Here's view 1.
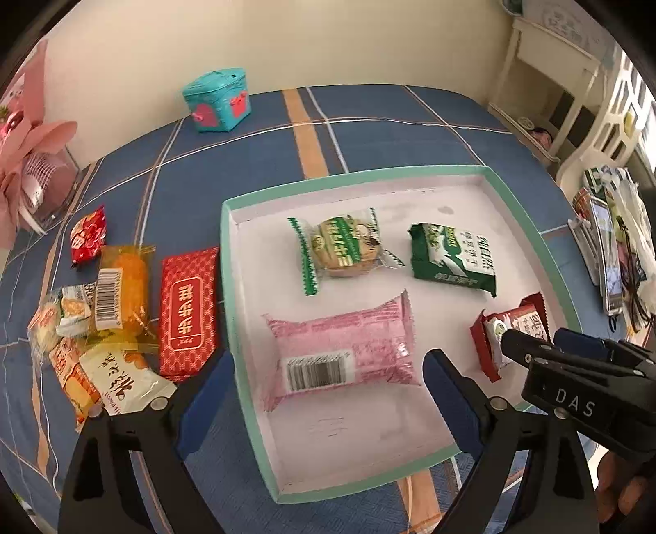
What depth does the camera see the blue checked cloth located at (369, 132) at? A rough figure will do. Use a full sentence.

From where the picture was taken, the blue checked cloth located at (369, 132) is about 29 centimetres away.

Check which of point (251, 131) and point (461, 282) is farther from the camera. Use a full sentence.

Out of point (251, 131) and point (461, 282), the one further from the camera is point (251, 131).

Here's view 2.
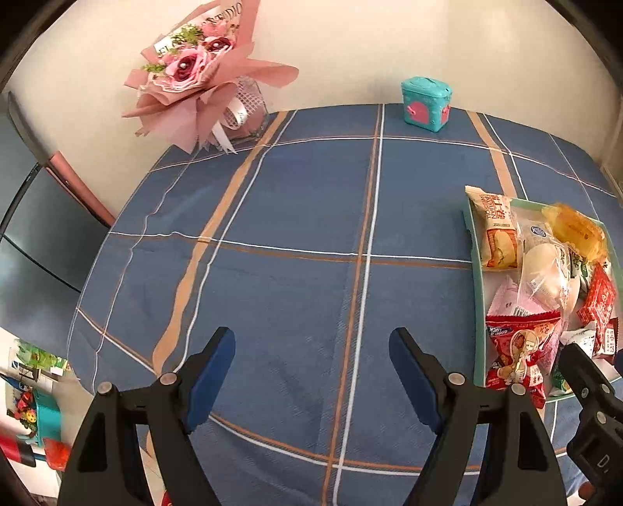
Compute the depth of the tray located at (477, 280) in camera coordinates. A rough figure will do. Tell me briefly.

The tray located at (477, 280) sits 19 centimetres from the camera.

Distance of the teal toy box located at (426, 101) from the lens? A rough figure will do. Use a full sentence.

Seen from the camera, the teal toy box located at (426, 101) lies at a depth of 29 centimetres.

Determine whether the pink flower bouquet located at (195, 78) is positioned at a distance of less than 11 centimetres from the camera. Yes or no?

no

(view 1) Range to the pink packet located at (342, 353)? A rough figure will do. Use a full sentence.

The pink packet located at (342, 353) sits 14 centimetres from the camera.

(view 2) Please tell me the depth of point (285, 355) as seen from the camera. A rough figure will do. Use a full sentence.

From where the picture was taken, point (285, 355) is about 22 centimetres away.

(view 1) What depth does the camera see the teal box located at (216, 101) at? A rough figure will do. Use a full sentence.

The camera sees the teal box located at (216, 101) at a depth of 25 centimetres.

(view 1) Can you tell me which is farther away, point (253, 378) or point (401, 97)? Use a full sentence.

Of point (253, 378) and point (401, 97), the one farther from the camera is point (401, 97).

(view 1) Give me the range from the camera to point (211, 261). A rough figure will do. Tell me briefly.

The scene depth at point (211, 261) is 20 centimetres.

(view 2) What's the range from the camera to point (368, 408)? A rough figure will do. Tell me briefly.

Measured from the camera, point (368, 408) is 18 centimetres away.

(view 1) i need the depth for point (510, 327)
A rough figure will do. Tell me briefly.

The camera sees point (510, 327) at a depth of 15 centimetres.

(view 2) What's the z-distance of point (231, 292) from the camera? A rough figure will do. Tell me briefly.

Along the camera's viewing axis, point (231, 292) is 27 centimetres out.

